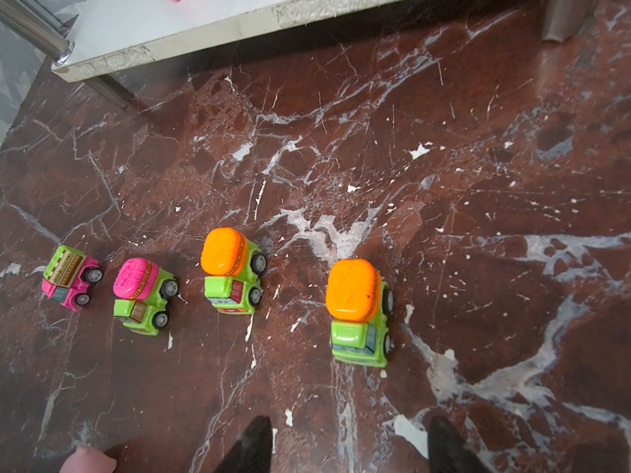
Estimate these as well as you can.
After a horizontal flip of this frame, like a selfie preview, where would the pink-and-green car near (71, 273) appear: right or left? Answer in JSON.
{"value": "right"}
If the image were mistakenly rotated 180 degrees, which side of centre would the pink-and-green car near (71, 273) land on, right or left? Answer in JSON.
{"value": "right"}
